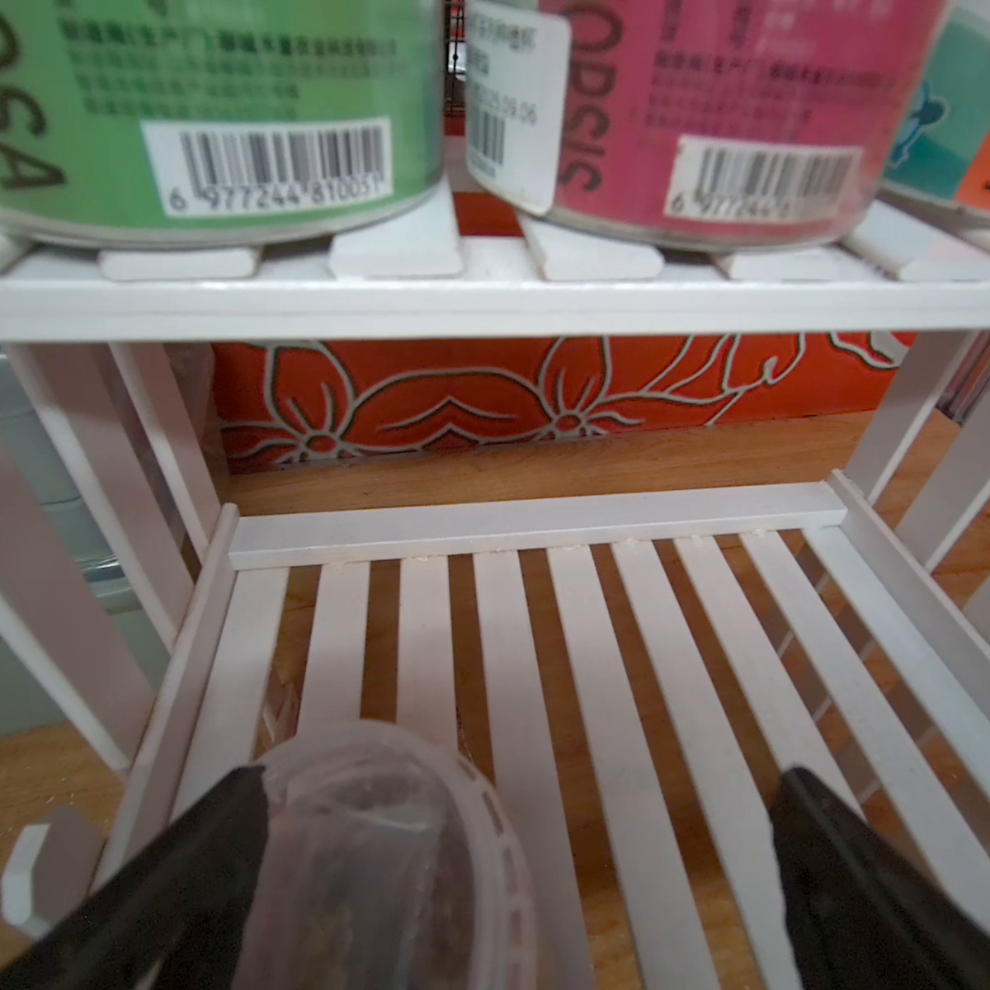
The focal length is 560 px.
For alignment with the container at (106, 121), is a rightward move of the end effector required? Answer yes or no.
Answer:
no
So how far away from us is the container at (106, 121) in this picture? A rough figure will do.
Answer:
About 7 cm from the camera.
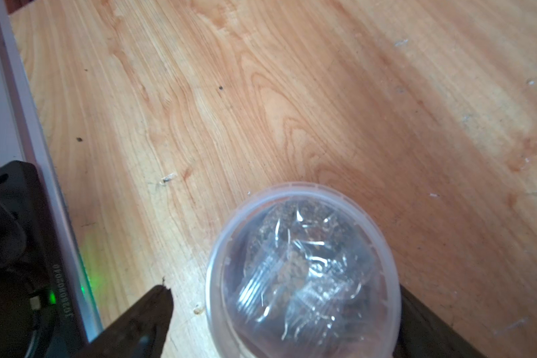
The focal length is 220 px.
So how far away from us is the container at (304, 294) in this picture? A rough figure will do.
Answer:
About 8 cm from the camera.
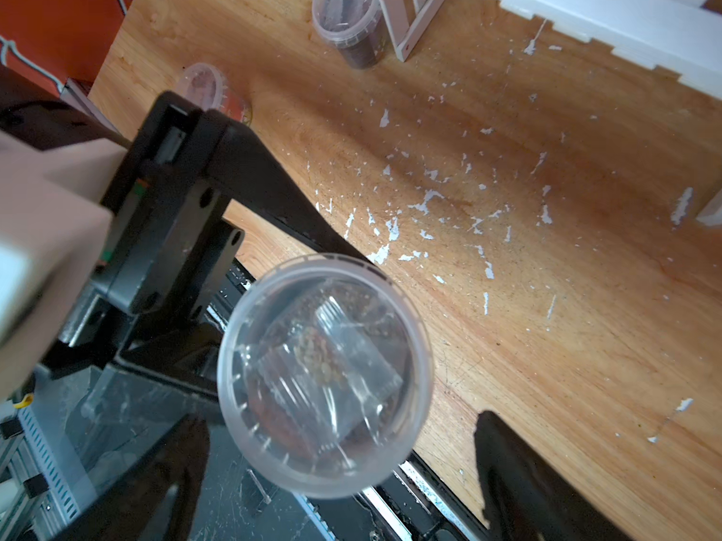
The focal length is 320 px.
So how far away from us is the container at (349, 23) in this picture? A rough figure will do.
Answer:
About 30 cm from the camera.
